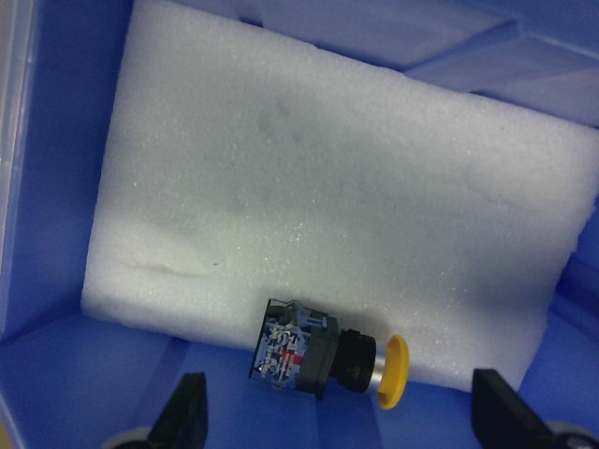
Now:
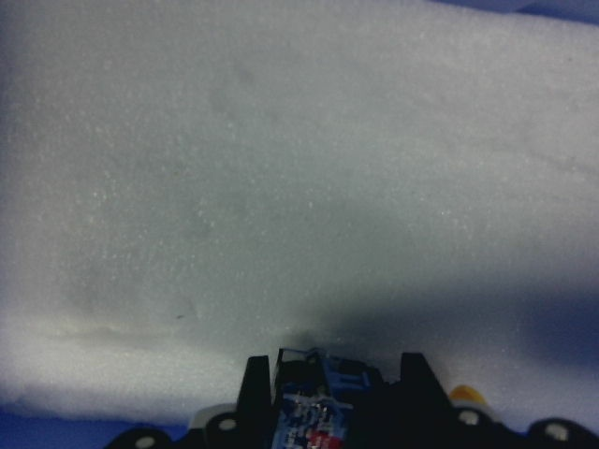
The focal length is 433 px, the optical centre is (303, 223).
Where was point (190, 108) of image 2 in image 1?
[244, 126]
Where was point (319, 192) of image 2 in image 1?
[321, 193]
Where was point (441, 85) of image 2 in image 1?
[411, 133]
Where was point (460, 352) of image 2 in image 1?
[404, 319]
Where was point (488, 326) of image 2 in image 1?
[426, 304]
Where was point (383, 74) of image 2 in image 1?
[373, 121]
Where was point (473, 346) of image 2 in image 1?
[414, 317]
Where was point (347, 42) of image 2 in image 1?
[352, 98]
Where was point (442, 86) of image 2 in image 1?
[412, 134]
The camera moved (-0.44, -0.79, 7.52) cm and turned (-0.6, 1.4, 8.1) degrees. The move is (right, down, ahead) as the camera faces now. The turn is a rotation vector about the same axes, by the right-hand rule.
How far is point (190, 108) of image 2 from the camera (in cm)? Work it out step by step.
Match in image 1: (244, 126)
Lens distortion: small
Without the rotation = (244, 126) rotated by (0.6, -1.4, -8.1) degrees = (220, 131)
Parallax in x = 220 − 190 = 30 px
Pixels from centre = 220 − 303 = -83 px
Depth = (focal length × move right − pixels from centre × move ahead) ÷ parallax = (433 × (-0.44) − (-83) × 7.52) ÷ 30 = (-190.52 − (-624.16)) ÷ 30 = 433.64 ÷ 30 = 14.5 cm
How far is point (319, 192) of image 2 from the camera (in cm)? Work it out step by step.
Match in image 1: (321, 193)
Lens distortion: small
Without the rotation = (321, 193) rotated by (0.6, -1.4, -8.1) degrees = (306, 187)
Parallax in x = 306 − 319 = -13 px
Pixels from centre = 306 − 303 = 3 px
Depth = (focal length × move right − pixels from centre × move ahead) ÷ parallax = (433 × (-0.44) − 3 × 7.52) ÷ (-13) = (-190.52 − 22.56) ÷ (-13) = -213.08 ÷ (-13) = 16.4 cm
